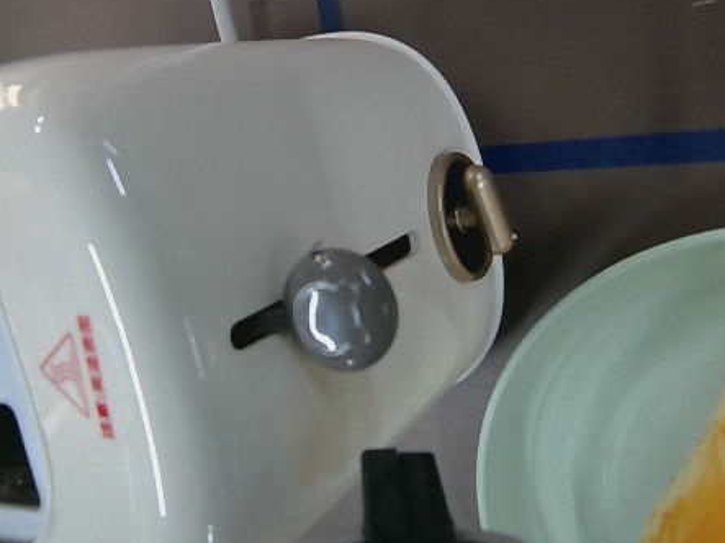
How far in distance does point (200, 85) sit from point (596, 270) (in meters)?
0.154

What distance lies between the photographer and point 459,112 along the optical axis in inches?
9.58

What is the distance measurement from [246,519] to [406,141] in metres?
0.109

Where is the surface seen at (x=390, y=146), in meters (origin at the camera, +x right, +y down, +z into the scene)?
(0.007, -0.033, 0.202)

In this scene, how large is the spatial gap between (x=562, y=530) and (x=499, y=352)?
0.067 metres

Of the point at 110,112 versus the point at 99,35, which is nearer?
the point at 110,112

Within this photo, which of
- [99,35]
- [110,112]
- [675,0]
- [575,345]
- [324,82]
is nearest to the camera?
[110,112]

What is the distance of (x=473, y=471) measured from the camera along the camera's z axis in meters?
0.302

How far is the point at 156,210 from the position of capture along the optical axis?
137mm

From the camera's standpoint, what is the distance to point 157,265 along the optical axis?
0.446 feet

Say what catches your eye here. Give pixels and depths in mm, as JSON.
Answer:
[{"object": "small grey knob", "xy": [339, 309], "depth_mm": 143}]

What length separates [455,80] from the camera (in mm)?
261

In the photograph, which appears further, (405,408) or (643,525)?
(643,525)

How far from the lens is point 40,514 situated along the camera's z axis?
0.175 meters

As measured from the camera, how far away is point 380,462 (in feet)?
0.505

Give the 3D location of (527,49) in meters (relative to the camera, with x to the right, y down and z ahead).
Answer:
(0.054, -0.073, 0.247)

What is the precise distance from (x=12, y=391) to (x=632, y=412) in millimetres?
192

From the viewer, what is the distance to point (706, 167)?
23.1cm
